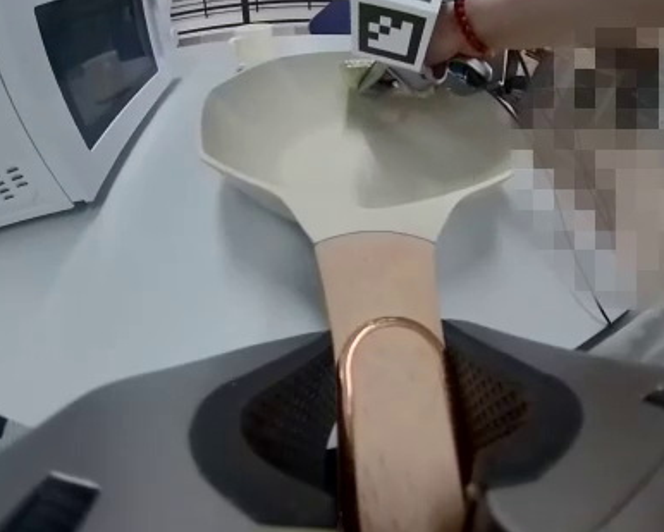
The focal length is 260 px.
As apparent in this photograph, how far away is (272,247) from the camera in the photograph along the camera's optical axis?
0.733 feet

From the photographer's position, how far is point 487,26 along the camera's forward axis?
126 mm

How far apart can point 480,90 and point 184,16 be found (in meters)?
4.01

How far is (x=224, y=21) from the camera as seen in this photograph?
2.32 metres

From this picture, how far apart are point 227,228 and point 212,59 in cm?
58.4

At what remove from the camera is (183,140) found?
1.034ft

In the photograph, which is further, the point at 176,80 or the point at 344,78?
the point at 176,80

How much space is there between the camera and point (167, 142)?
12.41 inches

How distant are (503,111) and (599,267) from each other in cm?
20.0

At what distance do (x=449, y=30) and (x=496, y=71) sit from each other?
0.256 feet

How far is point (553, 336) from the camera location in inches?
6.61

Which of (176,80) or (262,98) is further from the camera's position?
(176,80)

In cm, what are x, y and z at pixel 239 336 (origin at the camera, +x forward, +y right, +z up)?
(18.6, -6.5, -5.1)

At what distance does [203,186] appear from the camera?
266mm

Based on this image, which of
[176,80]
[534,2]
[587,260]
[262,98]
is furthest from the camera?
[176,80]

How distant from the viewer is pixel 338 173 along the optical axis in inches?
10.64

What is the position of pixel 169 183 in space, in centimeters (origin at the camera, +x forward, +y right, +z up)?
(27.2, -19.0, 8.5)
